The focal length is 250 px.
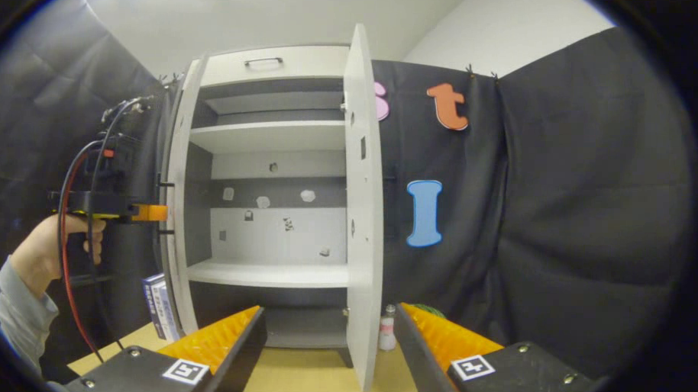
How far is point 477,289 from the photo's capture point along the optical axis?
3.214 ft

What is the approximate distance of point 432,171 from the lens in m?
0.977

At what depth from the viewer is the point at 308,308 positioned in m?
0.793

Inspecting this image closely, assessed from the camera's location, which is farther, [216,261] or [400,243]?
[400,243]

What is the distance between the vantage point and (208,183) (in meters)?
0.778

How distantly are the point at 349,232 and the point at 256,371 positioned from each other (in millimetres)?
541

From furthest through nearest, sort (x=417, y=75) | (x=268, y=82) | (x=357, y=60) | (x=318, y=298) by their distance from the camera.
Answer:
(x=417, y=75) > (x=318, y=298) > (x=268, y=82) > (x=357, y=60)

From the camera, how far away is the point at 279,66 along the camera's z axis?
58.7 cm

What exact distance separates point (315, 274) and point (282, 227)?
0.292 meters

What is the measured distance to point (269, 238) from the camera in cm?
83.9

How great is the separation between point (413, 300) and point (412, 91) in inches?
41.66

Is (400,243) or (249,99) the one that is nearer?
(249,99)

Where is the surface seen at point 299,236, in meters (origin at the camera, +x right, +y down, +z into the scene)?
(-0.176, 0.167, 0.853)

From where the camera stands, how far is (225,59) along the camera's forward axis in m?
0.556

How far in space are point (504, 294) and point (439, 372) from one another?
3.791ft

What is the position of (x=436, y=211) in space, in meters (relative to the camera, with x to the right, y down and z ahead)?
(0.366, 0.070, 0.971)

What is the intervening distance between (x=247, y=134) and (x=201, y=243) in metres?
0.450

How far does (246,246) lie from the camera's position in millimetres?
825

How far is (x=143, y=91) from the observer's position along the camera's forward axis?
0.676m

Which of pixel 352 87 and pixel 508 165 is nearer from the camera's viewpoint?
pixel 352 87

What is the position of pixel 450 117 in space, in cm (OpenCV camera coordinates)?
(45.4, -39.6, 97.4)

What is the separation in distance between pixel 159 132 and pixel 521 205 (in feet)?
5.379

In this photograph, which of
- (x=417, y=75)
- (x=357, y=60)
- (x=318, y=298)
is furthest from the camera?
(x=417, y=75)
